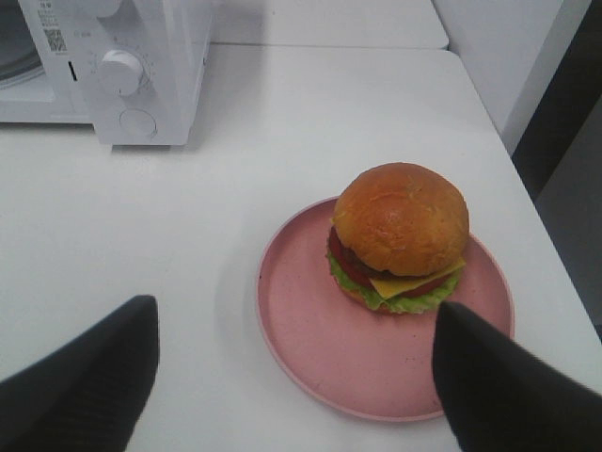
Tell me if the spot at pixel column 320, row 87 is farther away than the pink plate at pixel column 310, row 330. Write 1 for yes and 0 for no.
1
Does the gap between the lens and the spot at pixel column 158, row 406 exceed 25 inches? Write 1 for yes and 0 for no.
0
How far does the spot at pixel column 144, row 184 lie from the point of view of this shot?
Close to 18.8 inches.
Camera distance of the burger at pixel column 399, row 232?
13.2 inches, roughly.
Depth reading at the spot at pixel column 349, row 243?
Estimated at 14.0 inches.
